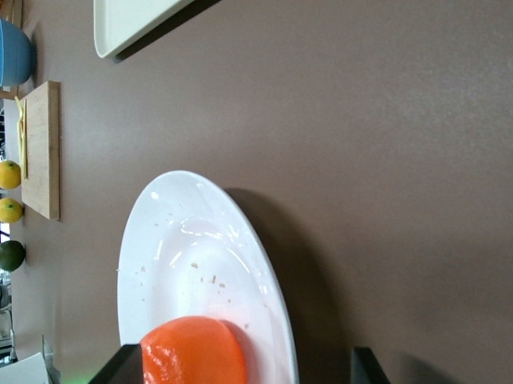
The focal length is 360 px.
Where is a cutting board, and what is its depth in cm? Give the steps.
Location: (42, 183)
Endpoints: (40, 85), (40, 213)
Size in pixels = 213 - 85 = 128 px
True size: about 23.9 cm
Depth = focal length * true size / size in pixels = 360 * 23.9 / 128 = 67.2 cm
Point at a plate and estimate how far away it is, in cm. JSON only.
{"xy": [194, 259], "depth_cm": 27.3}
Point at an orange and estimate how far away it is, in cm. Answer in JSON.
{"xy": [192, 354], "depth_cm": 20.4}
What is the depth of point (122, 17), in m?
0.37
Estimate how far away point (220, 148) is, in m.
0.26
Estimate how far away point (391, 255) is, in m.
0.16
